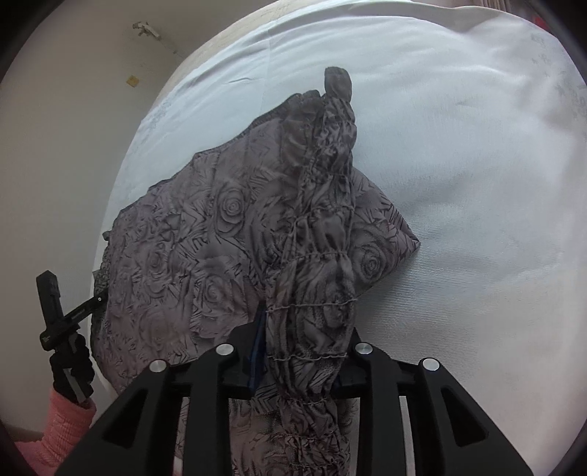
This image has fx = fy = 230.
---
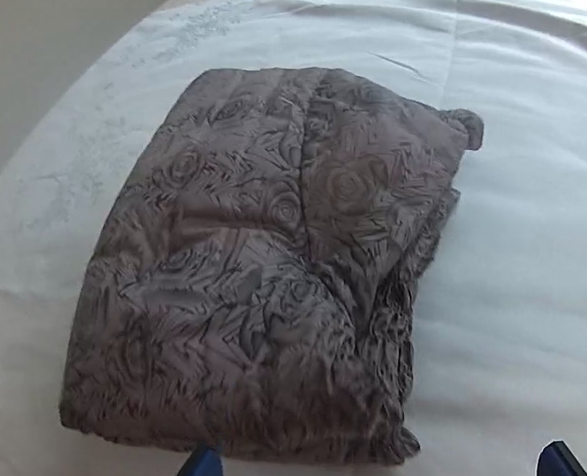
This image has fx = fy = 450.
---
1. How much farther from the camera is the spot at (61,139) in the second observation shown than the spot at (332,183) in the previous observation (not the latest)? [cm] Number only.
50.5
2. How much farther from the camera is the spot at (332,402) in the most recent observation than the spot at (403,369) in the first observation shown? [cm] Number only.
9.1
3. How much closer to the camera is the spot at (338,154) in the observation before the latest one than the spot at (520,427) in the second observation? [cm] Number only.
10.7
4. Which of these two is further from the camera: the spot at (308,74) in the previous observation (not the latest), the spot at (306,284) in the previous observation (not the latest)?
spot at (308,74) in the previous observation (not the latest)
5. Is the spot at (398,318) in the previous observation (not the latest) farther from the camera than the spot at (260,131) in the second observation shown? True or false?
False.
